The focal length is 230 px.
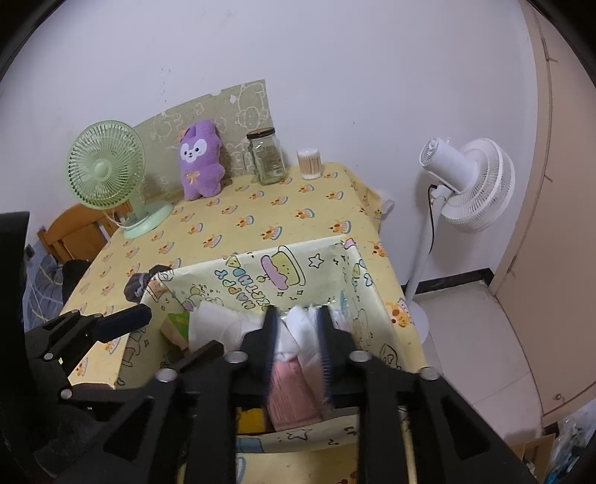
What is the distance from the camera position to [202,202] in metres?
0.563

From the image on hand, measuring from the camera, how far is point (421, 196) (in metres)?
0.696

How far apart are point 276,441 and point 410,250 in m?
0.908

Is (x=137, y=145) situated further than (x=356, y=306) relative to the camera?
Yes

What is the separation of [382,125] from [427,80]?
0.728 ft

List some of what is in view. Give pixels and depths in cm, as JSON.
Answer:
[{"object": "white floor fan", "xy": [469, 186], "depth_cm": 45.1}, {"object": "pink pack", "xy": [294, 391], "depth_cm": 16.4}, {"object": "yellow cartoon-printed storage box", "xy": [261, 268], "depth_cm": 20.0}, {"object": "purple plush bunny", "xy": [201, 164], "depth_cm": 53.2}]

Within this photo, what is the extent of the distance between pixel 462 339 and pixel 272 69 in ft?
4.176

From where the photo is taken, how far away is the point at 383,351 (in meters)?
0.126

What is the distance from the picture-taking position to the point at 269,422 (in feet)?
0.489

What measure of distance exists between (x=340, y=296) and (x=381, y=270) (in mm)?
94

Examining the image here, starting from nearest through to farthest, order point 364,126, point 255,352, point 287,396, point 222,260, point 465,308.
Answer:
point 255,352
point 287,396
point 222,260
point 364,126
point 465,308

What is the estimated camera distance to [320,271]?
0.206 metres

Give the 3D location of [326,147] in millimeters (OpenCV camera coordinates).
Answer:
(87, -311, 607)

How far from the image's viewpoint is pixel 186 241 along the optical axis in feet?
1.397

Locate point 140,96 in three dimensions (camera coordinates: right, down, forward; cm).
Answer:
(-47.9, -48.8, 45.4)

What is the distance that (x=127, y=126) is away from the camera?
0.340 metres

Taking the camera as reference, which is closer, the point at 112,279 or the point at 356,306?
the point at 356,306

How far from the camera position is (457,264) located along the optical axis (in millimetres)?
941
